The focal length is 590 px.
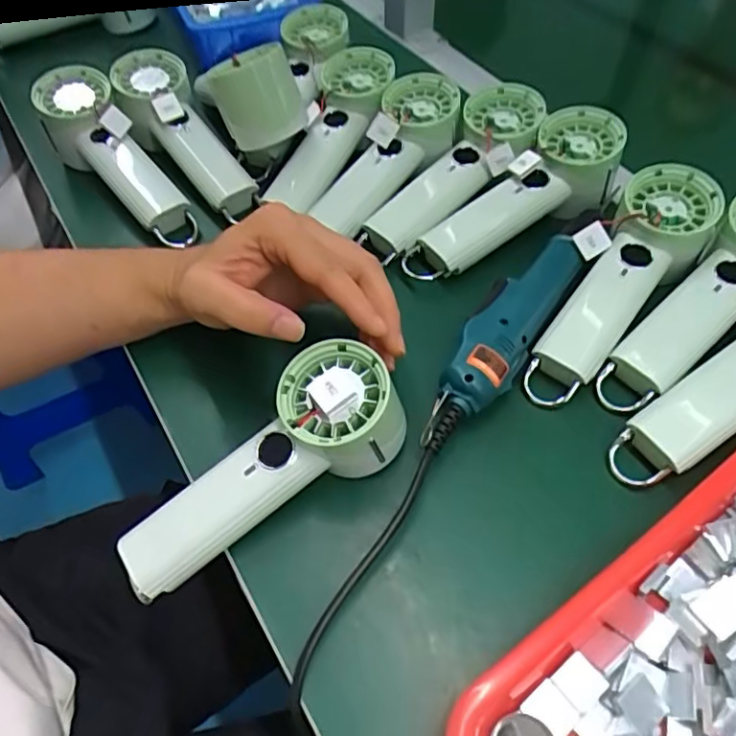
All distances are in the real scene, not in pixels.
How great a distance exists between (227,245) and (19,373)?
0.602 ft

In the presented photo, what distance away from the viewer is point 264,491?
32.6 centimetres

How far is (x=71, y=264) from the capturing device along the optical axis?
386mm

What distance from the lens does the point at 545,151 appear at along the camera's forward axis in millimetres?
441

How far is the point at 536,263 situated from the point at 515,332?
0.214 feet

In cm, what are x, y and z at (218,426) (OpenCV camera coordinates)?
(-9.8, 3.9, 38.9)

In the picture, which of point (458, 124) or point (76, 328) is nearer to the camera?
point (76, 328)

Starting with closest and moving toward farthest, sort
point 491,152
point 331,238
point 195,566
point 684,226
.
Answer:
point 195,566
point 331,238
point 684,226
point 491,152

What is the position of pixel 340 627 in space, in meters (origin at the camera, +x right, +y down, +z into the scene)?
(-0.014, 0.137, 0.315)

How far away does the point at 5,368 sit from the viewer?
40.2 cm

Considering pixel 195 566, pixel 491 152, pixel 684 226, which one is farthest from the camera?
pixel 491 152

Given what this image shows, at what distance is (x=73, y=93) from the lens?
1.843 feet

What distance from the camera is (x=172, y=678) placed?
0.453m

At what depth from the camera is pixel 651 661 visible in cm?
28.6

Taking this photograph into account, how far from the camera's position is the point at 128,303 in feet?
1.236

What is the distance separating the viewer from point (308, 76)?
534mm

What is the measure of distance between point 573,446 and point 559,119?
0.257 metres

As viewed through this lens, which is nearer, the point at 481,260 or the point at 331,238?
the point at 331,238

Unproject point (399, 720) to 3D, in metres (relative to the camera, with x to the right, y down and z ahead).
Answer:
(0.015, 0.172, 0.290)

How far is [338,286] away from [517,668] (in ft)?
0.702

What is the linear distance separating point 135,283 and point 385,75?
0.908 ft

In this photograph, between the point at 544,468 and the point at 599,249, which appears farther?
the point at 599,249

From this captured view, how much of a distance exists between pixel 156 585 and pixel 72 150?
0.381 metres
